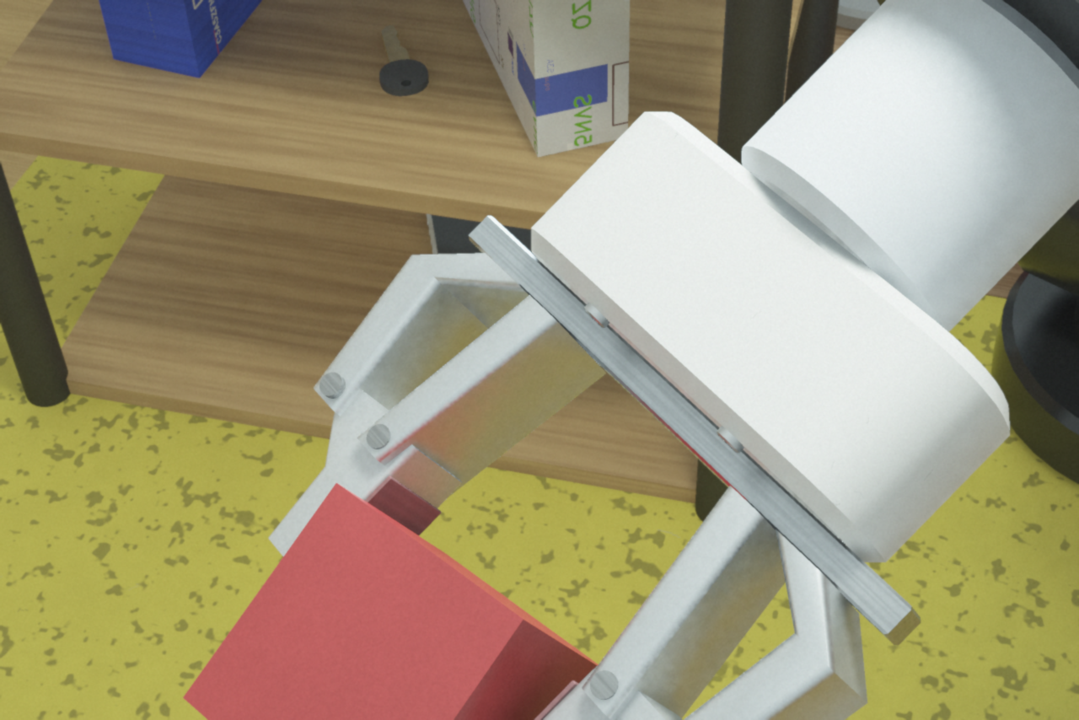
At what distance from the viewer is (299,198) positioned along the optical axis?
863 millimetres

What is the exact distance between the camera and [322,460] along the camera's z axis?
760mm

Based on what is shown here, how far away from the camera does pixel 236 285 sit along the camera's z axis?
822 millimetres

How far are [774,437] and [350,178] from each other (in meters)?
0.405

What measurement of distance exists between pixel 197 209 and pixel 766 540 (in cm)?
62.3

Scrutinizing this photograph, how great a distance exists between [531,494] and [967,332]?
0.715ft

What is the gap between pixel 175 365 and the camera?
788 mm

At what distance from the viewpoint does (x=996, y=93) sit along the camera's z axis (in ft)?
0.908

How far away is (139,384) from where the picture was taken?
0.781m

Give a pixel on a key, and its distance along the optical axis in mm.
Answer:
(400, 68), 694 mm

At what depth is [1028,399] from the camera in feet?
2.414

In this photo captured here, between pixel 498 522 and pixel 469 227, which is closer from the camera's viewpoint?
pixel 498 522

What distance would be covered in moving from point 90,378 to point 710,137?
304mm

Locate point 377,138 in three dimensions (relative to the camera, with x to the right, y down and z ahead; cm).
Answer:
(-6.2, -8.4, 67.0)

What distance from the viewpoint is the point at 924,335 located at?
0.270 m

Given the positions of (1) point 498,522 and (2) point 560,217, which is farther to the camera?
(1) point 498,522

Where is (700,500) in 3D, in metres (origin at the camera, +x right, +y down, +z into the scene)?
(0.066, 0.058, 0.724)

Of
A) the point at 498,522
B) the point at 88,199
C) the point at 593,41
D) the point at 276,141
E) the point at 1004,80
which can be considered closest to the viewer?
the point at 1004,80
